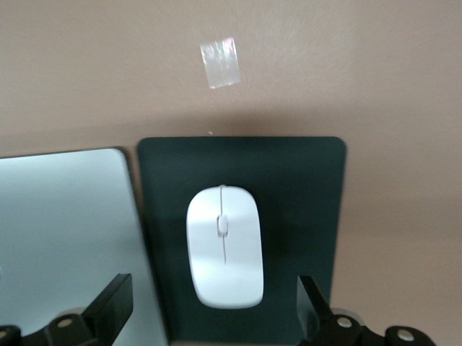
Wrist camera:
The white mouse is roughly 6 centimeters across.
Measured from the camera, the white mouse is 22 centimeters away.
